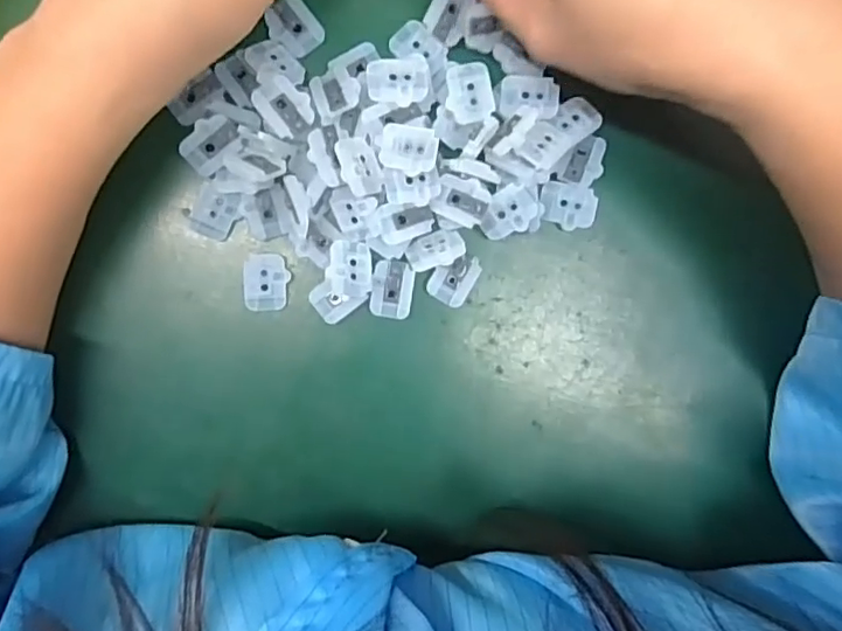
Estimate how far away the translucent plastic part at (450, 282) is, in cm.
24.9
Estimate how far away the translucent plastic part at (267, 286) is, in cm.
24.6
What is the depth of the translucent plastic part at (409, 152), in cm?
23.1
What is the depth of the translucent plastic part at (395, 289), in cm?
24.5
